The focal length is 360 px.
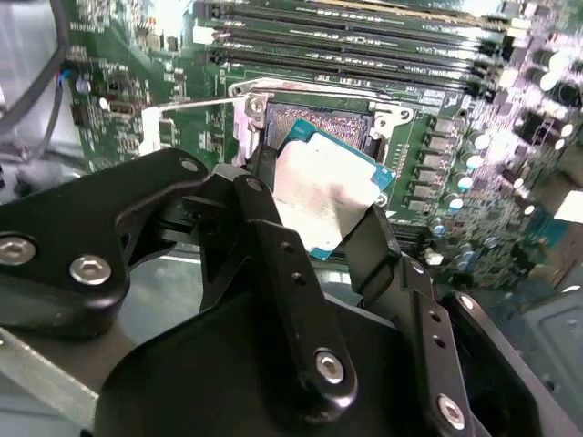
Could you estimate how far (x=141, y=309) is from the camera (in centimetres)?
21.9

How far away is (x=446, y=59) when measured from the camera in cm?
18.4

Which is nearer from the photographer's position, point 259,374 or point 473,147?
point 259,374

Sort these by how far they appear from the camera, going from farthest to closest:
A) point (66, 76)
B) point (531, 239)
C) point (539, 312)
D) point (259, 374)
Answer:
point (531, 239), point (539, 312), point (66, 76), point (259, 374)

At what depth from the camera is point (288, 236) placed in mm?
93

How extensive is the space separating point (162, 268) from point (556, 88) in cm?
26.0

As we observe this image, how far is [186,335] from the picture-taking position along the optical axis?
0.214ft

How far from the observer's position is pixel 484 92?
181 mm

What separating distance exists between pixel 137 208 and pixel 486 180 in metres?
0.209

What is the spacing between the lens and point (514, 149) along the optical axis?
0.689ft

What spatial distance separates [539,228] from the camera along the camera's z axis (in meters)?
0.233

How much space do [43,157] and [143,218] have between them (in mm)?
209

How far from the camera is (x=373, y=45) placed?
18.3cm

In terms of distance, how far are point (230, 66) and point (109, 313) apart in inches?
6.40

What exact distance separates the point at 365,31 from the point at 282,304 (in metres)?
0.158

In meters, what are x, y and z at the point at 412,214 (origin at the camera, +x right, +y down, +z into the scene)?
(0.080, -0.001, 0.237)

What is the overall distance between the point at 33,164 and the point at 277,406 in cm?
26.9

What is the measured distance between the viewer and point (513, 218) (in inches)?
9.24

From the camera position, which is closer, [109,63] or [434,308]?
[434,308]

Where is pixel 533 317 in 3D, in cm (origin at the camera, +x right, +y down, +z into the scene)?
(14.2, 6.0, 20.9)

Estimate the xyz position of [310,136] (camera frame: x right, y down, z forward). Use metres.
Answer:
(0.008, -0.031, 0.141)

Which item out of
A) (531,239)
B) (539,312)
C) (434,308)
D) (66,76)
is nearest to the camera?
(434,308)

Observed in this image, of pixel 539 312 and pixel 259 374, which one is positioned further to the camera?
pixel 539 312
